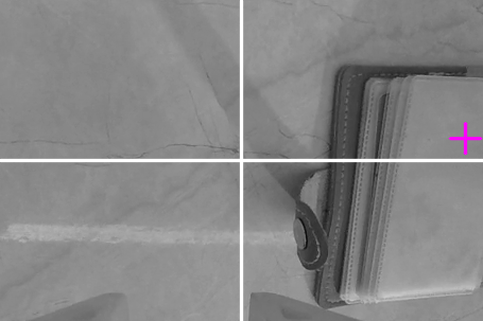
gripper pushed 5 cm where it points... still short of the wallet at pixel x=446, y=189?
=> yep
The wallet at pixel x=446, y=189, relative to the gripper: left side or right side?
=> right
